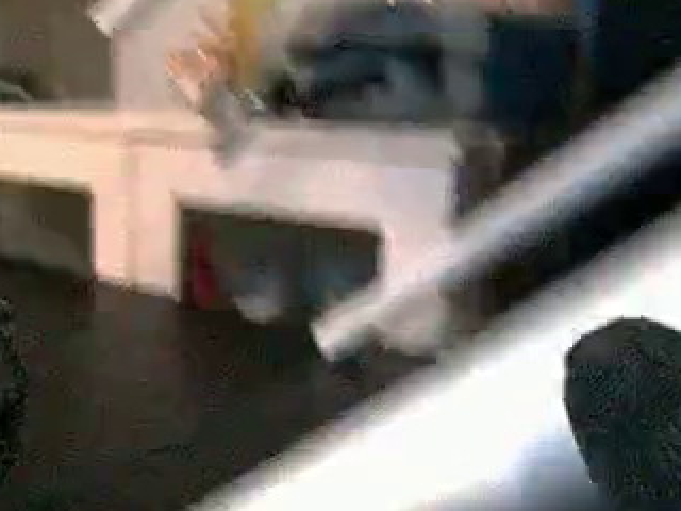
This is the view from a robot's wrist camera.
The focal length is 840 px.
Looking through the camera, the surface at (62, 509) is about 414 millimeters away.
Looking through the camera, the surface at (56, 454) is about 476 millimeters away.
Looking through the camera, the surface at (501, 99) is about 754 millimeters away.
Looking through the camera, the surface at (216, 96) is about 832 millimeters away.
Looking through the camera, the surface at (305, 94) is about 803 millimeters away.
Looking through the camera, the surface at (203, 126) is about 850 millimeters away.
